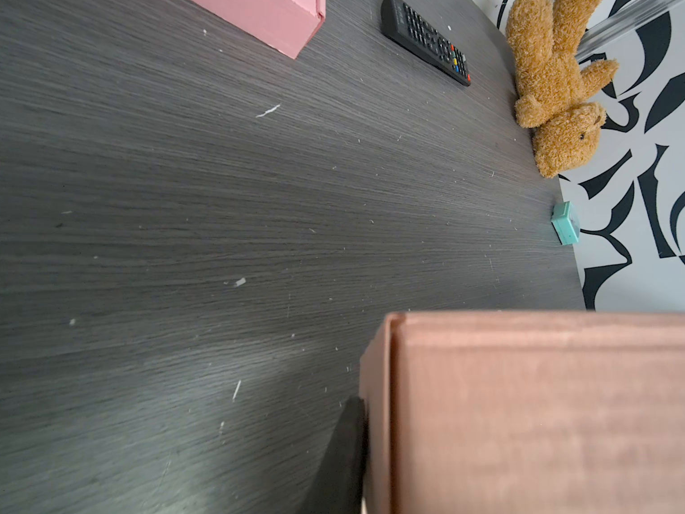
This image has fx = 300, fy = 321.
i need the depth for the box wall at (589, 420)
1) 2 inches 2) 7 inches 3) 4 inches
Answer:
1)
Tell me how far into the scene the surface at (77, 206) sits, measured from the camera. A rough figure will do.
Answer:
6 inches
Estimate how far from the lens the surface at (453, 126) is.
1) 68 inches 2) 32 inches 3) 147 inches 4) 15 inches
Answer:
4)
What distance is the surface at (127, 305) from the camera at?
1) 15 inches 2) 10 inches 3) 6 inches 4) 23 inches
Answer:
3)
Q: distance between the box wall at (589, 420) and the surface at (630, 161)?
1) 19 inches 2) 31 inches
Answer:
2)
